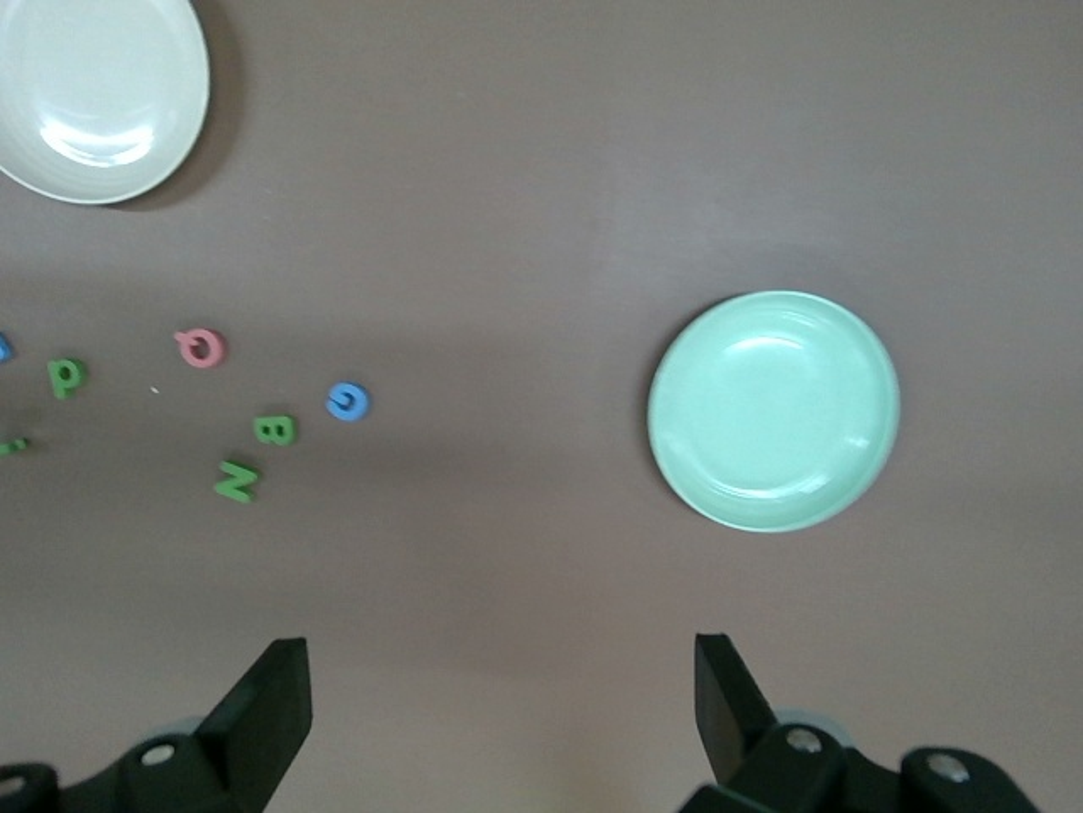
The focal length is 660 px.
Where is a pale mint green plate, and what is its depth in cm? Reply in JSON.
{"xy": [772, 410], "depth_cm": 54.7}
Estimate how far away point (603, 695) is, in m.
0.600
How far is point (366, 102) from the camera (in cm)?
50.7
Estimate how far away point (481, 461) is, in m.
0.560
